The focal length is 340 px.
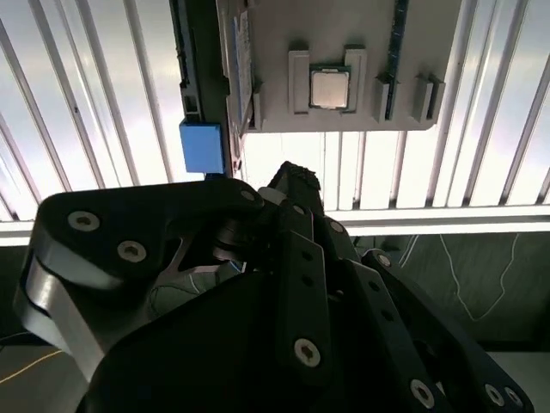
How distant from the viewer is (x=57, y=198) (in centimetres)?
7.4

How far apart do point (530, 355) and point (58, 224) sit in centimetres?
235.1

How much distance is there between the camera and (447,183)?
362 mm

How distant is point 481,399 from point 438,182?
320 mm

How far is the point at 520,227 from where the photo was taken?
38.7cm

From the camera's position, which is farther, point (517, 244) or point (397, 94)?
point (517, 244)

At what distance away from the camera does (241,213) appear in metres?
0.106

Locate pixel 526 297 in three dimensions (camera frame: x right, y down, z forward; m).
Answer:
(1.208, 0.441, 1.609)

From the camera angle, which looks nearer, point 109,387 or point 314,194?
point 109,387

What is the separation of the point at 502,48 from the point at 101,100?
36.5cm

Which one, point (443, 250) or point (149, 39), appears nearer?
point (149, 39)

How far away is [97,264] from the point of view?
0.215 ft

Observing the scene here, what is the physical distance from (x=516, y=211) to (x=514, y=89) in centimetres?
14.1

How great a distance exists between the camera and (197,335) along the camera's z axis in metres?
0.066

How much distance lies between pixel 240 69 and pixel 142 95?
0.517ft

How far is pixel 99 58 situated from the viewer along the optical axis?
0.305 metres

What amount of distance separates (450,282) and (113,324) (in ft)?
5.766

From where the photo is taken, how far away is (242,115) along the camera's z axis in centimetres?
21.9

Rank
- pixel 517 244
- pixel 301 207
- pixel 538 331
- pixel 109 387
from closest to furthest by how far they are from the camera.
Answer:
pixel 109 387 < pixel 301 207 < pixel 517 244 < pixel 538 331

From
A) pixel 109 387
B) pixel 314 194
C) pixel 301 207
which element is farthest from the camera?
pixel 314 194

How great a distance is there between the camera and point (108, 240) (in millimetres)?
72

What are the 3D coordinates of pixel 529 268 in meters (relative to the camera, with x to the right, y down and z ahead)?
(1.153, 0.288, 1.515)

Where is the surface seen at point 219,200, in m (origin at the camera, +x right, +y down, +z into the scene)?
(-0.016, -0.001, 0.102)
